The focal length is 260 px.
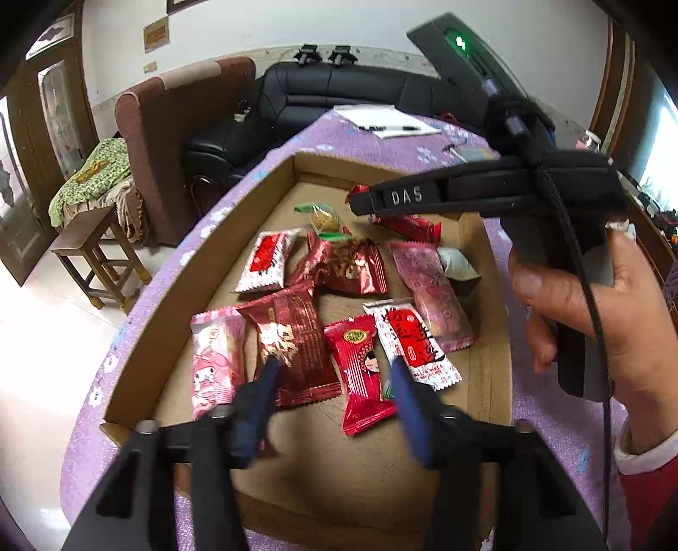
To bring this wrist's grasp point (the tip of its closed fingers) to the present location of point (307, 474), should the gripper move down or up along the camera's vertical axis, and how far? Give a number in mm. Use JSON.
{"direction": "down", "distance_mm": 62}

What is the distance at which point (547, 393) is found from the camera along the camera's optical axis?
0.474 feet

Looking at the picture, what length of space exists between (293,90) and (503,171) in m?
1.53

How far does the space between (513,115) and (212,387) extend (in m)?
0.19

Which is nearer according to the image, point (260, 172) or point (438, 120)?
point (260, 172)

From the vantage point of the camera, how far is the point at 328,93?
1102mm

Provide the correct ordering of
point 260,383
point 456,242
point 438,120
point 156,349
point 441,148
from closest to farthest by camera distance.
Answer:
1. point 260,383
2. point 156,349
3. point 456,242
4. point 441,148
5. point 438,120

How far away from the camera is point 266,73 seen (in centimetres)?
107.7

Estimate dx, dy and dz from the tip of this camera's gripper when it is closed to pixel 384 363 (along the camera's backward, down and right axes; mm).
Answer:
(-23, 9, 30)

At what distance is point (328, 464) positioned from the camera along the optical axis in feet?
0.39

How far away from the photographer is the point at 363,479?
113 millimetres

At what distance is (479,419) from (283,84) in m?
1.62

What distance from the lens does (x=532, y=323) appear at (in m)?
0.11

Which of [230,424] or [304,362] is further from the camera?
[304,362]

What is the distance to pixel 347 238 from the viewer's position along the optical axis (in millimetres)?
195

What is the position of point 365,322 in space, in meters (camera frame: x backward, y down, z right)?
(-0.157, 0.019, 0.018)

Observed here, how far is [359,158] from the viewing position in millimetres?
330

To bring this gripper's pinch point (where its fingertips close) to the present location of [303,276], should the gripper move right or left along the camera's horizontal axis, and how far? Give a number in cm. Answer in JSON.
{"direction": "left", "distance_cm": 2.1}

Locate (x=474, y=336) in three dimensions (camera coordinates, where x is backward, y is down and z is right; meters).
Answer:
(-0.165, 0.031, 0.099)

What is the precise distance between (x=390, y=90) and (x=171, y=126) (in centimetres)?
109.3

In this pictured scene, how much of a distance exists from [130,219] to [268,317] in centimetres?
142.2

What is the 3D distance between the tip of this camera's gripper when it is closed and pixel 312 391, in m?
0.03

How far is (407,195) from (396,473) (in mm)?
141

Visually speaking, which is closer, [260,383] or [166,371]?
[260,383]

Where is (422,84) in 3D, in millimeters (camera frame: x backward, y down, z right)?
(-1006, -1115, 467)

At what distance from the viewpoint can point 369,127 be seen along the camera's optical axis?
0.43 m

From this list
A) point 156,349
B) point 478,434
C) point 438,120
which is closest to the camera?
point 478,434
